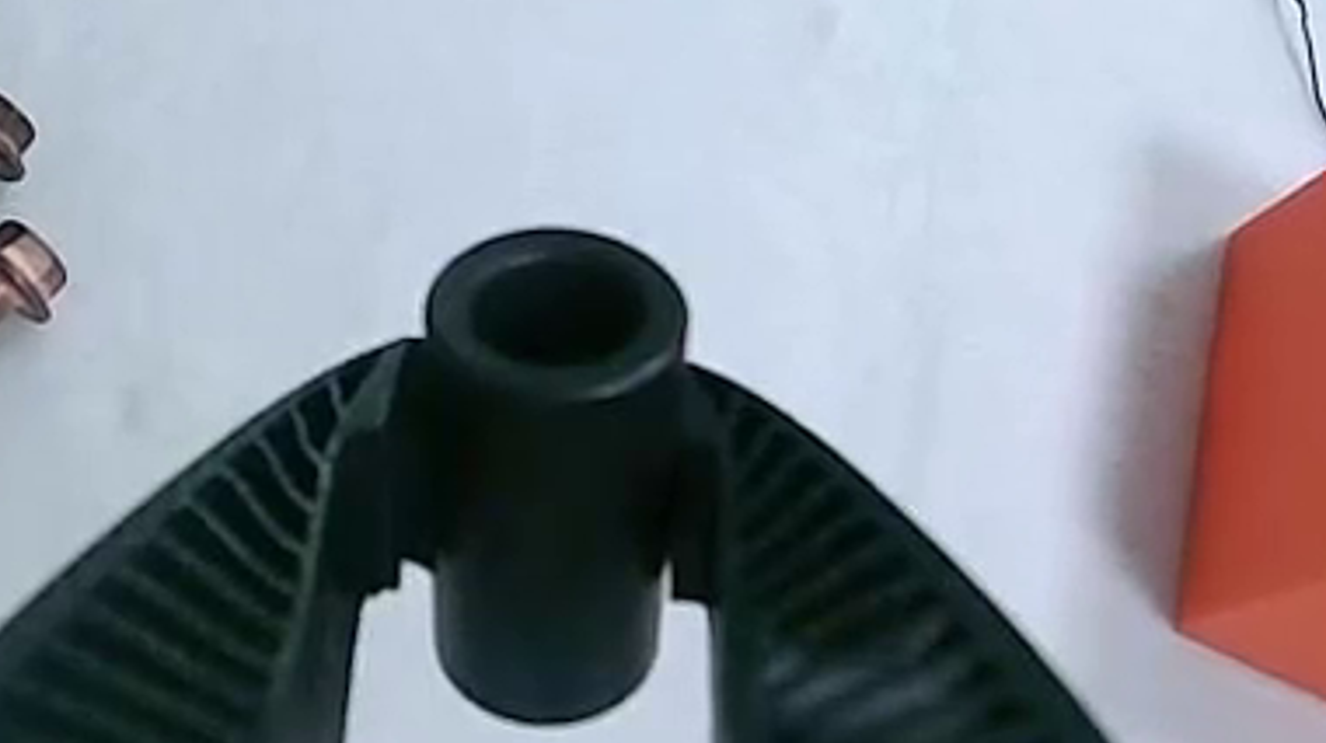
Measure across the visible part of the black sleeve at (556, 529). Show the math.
Physical size ≈ 4.4 cm
Edge pixels: (556, 231), (556, 723)
Size in the image = 723 - 231 = 492 px
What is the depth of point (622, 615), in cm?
13.4
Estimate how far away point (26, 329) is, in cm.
28.1
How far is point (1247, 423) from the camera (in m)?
0.33
